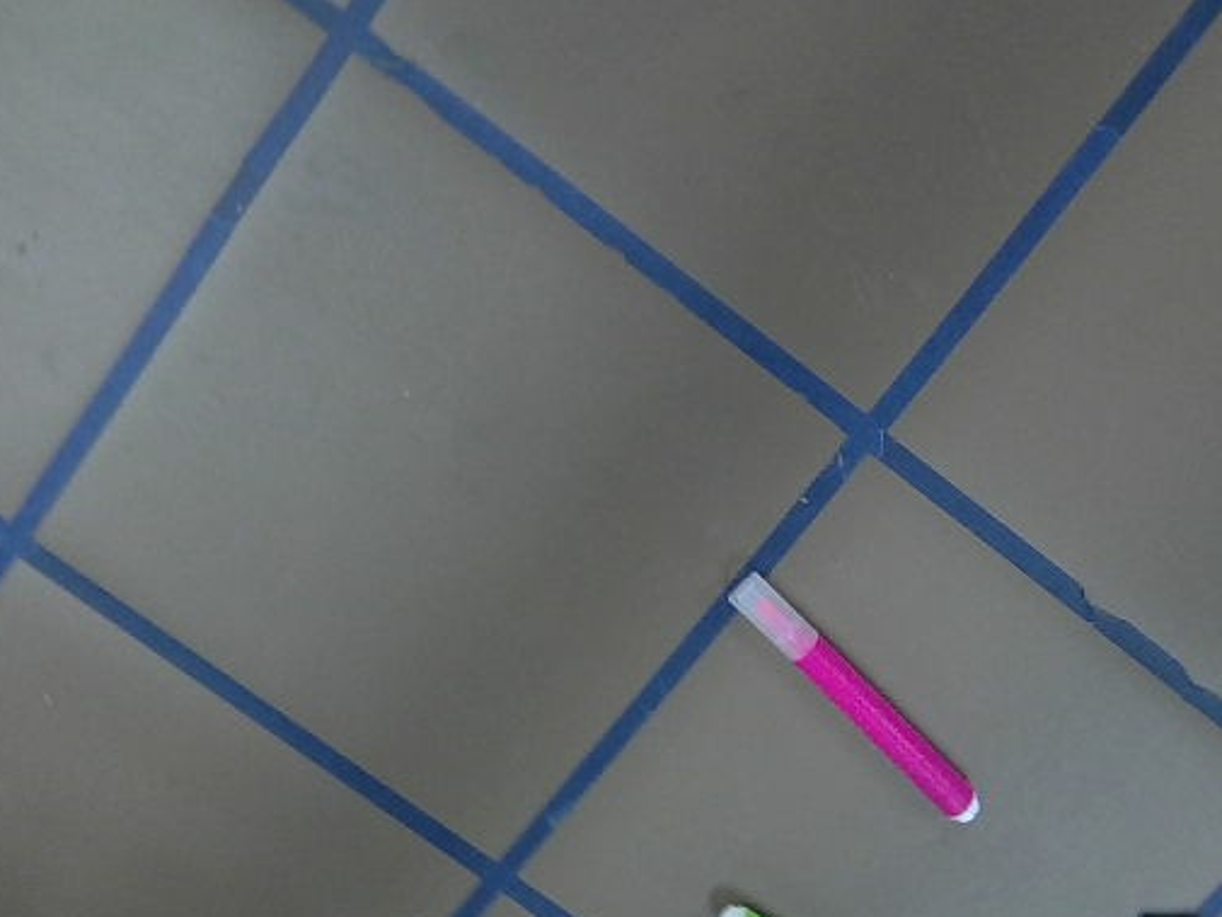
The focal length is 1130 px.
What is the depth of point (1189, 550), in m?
0.436
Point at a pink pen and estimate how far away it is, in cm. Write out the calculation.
Pixel: (826, 666)
Edge pixels: (742, 584), (974, 814)
Span in the image = √((974 - 742)² + (814 - 584)²) = 327 px
True span ≈ 13.5 cm
Depth = focal length × true span / span in the image = 1130 × 13.5 / 327 = 46.7 cm
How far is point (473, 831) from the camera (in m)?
0.471
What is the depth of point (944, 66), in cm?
40.0
